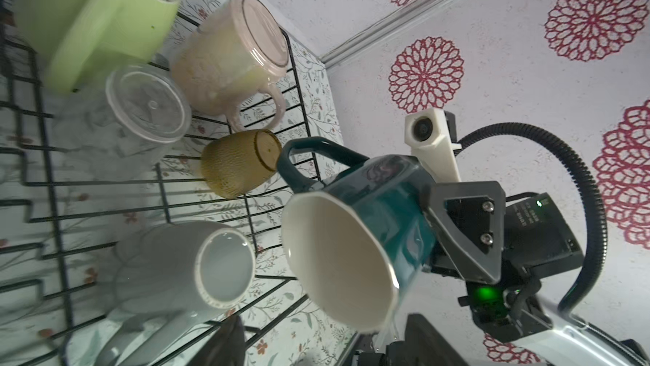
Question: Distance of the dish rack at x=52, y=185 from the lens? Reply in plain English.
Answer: Along the camera's viewing axis, the dish rack at x=52, y=185 is 192 mm out.

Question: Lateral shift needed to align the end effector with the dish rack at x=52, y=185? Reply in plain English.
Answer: The lateral offset of the dish rack at x=52, y=185 from the gripper fingertips is 221 mm left.

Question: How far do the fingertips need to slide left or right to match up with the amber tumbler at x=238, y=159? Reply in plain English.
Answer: The lateral offset of the amber tumbler at x=238, y=159 from the gripper fingertips is 108 mm left.

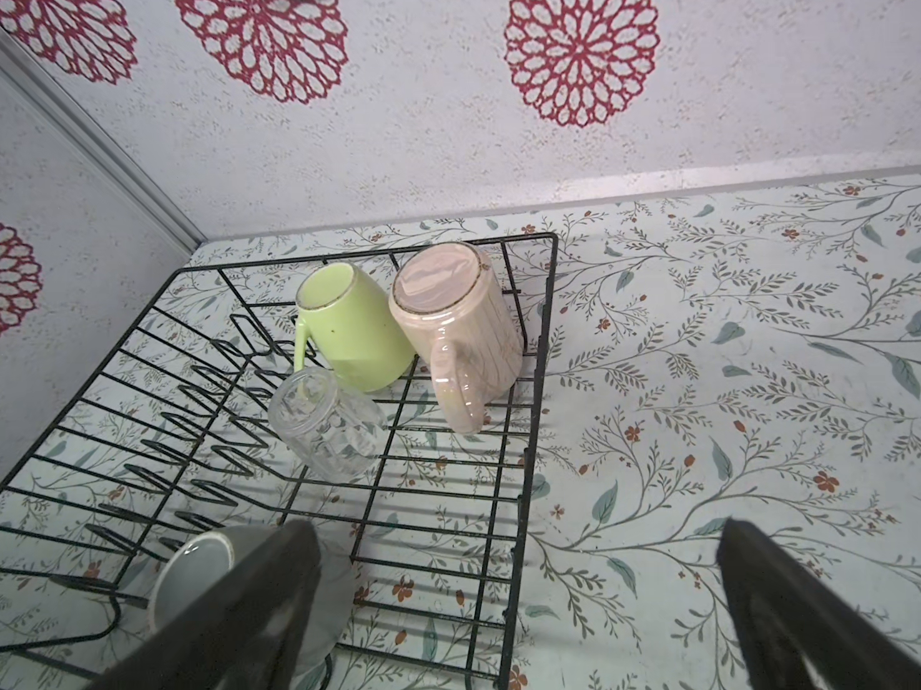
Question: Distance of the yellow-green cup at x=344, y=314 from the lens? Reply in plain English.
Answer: Along the camera's viewing axis, the yellow-green cup at x=344, y=314 is 366 mm out.

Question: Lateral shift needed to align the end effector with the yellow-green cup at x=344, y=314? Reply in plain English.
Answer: The lateral offset of the yellow-green cup at x=344, y=314 from the gripper fingertips is 156 mm left.

